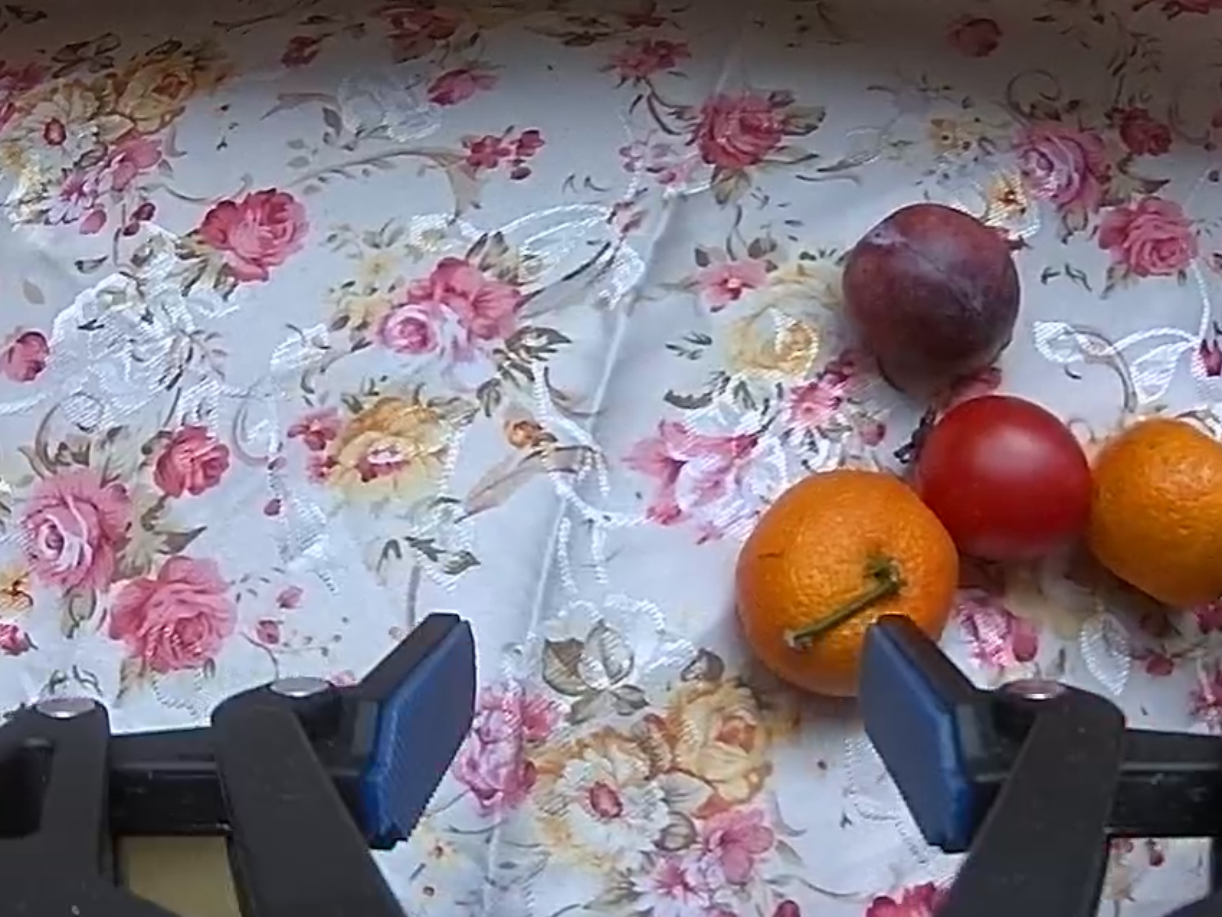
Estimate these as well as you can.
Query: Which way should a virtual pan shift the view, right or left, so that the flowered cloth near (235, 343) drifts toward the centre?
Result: Left
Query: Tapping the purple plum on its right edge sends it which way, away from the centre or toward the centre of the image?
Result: Toward the centre
